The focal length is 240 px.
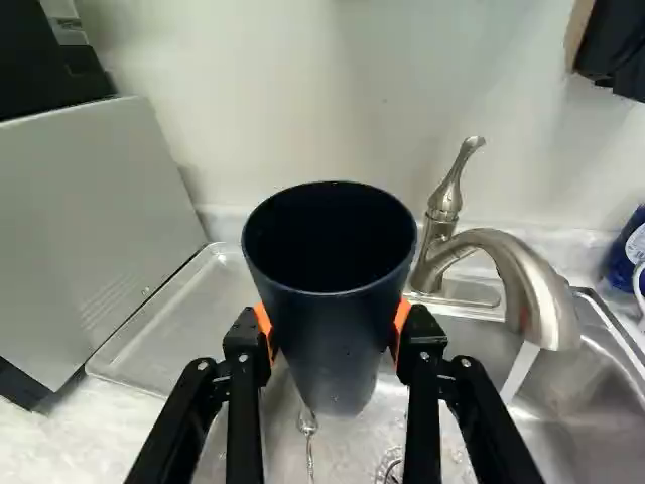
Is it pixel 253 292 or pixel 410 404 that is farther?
pixel 253 292

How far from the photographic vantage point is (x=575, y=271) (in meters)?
0.455

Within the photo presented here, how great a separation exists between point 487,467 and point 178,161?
2.140 ft

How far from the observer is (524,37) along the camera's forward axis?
1.006ft

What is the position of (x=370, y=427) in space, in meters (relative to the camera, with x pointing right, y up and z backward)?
(0.075, -0.338, -0.467)

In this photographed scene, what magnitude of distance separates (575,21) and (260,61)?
43.7cm

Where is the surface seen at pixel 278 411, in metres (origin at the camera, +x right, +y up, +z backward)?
(-0.098, -0.294, -0.444)

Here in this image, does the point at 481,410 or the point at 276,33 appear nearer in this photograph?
the point at 481,410

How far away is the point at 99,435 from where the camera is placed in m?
0.288

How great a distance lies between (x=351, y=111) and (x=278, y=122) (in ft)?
0.438

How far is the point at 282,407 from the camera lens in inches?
18.02

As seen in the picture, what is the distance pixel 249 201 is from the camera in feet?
1.814

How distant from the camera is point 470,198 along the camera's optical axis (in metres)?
0.448

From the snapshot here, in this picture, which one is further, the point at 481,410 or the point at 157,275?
the point at 157,275

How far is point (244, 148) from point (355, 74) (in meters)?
0.247

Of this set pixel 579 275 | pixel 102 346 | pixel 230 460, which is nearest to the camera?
pixel 230 460

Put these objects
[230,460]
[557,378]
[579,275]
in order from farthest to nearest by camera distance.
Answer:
[579,275] → [557,378] → [230,460]

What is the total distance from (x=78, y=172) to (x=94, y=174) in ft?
0.064

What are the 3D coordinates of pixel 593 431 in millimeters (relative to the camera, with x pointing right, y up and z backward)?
(397, -271, -348)

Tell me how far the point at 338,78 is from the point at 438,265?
13.15 inches

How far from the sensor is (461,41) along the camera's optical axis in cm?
32.4

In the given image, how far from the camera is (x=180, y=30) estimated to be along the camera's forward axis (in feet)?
1.242

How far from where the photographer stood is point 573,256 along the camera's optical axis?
44.2cm
